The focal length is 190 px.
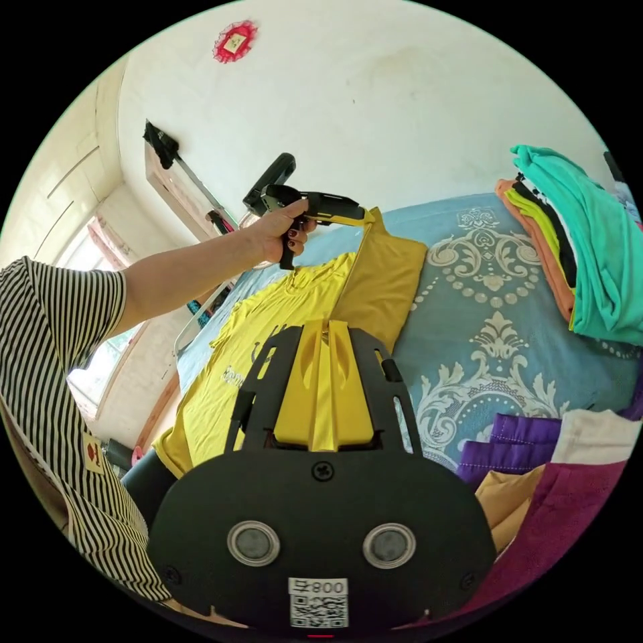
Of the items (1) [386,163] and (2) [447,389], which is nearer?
(2) [447,389]

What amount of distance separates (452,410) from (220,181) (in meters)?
1.588

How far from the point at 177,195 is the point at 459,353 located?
2.688 meters

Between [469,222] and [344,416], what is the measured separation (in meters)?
0.535

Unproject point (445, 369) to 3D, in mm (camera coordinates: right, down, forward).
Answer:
(151, 52, 202)

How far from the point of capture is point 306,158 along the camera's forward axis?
24.15 inches

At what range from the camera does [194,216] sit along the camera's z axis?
5.332ft

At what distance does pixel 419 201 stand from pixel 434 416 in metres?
0.721

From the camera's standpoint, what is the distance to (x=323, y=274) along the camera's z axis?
0.570m

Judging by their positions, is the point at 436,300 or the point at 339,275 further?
the point at 339,275

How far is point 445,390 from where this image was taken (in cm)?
18.7

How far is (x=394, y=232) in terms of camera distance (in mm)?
495

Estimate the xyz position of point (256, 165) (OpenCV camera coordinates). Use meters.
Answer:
(-0.354, -0.853, 0.731)

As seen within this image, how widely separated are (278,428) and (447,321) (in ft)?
0.891

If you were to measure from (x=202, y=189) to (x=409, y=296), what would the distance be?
66.77 inches

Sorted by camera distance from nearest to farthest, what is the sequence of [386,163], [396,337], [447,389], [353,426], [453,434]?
[353,426], [453,434], [447,389], [396,337], [386,163]

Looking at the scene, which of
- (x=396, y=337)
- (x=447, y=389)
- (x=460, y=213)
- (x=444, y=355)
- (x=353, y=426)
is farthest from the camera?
(x=460, y=213)

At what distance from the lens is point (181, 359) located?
103.3 cm

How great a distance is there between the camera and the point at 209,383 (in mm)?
557

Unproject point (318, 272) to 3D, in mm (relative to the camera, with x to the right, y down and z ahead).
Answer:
(-19, -182, 602)

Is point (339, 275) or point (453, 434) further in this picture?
point (339, 275)

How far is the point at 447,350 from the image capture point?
216 mm

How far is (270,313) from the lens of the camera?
2.029 ft
